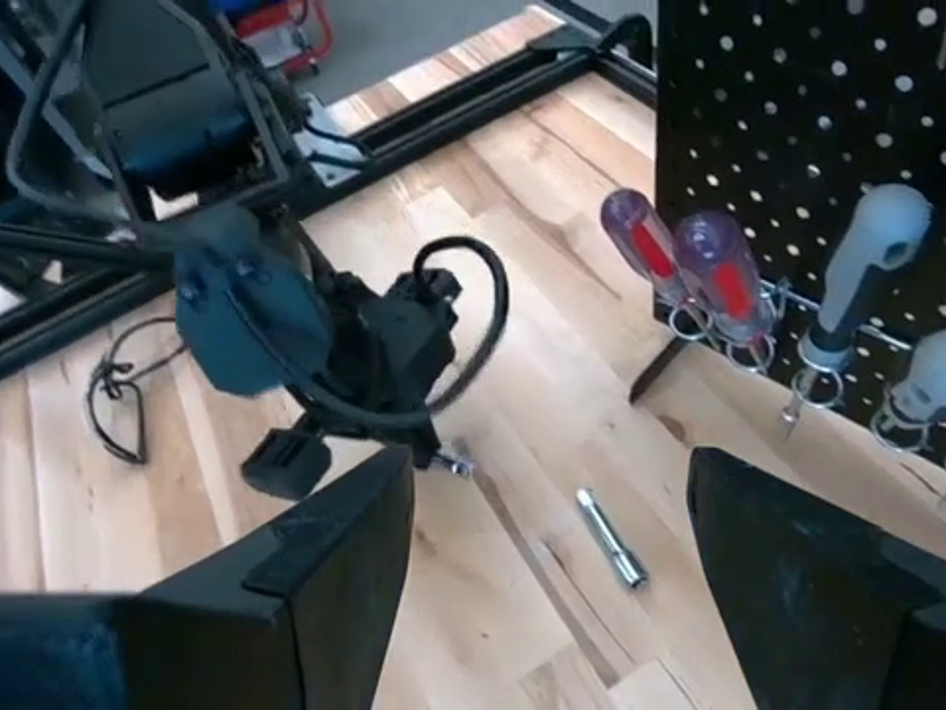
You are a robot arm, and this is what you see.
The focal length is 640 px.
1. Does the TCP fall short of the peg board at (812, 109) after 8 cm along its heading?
Yes.
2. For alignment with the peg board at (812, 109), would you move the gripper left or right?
Right.
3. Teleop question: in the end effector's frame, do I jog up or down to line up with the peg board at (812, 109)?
Up.
